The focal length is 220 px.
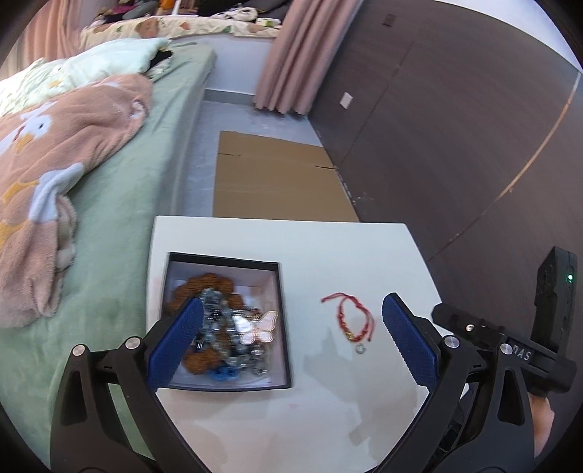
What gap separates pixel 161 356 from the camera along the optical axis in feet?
0.20

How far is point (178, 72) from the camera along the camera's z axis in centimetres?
57.9

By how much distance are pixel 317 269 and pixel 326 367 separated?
13.0cm

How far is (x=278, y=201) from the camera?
39.16 inches

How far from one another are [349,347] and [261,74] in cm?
170.3

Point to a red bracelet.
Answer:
(352,318)

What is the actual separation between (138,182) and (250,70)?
1.48 metres

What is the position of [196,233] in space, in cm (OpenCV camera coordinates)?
(-11.9, 0.0, 26.3)

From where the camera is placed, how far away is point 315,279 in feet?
0.93

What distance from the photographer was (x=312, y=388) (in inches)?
7.87

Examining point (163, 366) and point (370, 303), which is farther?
point (370, 303)

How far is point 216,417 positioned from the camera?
0.495 ft

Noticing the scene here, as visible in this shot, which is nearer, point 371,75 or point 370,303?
point 370,303

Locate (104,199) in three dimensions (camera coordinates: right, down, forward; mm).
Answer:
(-271, -49, 237)

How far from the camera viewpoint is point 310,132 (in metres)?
1.52

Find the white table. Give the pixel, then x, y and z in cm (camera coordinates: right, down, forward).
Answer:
(364, 255), at (11.5, 3.4, 33.9)

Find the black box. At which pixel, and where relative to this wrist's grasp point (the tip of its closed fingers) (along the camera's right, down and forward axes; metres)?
[226, 320], offset (-0.059, 0.045, 0.057)

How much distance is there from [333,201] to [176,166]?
82.5cm

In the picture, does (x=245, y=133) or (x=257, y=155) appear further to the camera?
(x=245, y=133)

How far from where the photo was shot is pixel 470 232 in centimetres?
55.1
